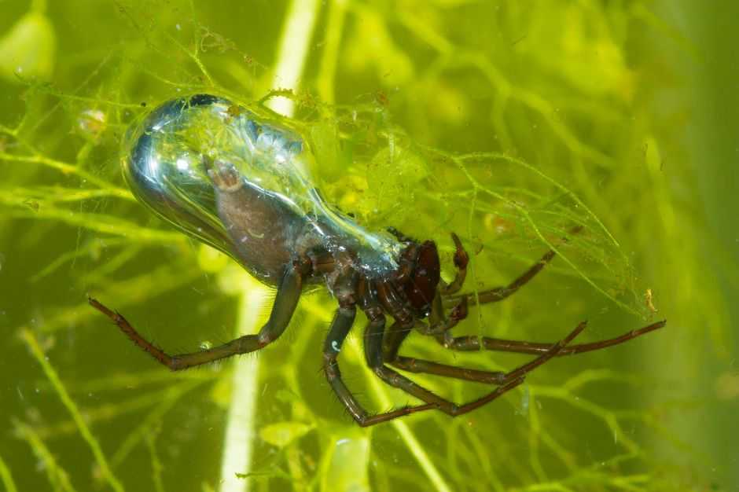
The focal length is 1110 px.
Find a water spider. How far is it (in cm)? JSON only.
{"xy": [314, 247], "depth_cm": 5.6}
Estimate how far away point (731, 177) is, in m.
0.07
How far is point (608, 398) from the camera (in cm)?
6.8
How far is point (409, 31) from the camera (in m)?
0.07
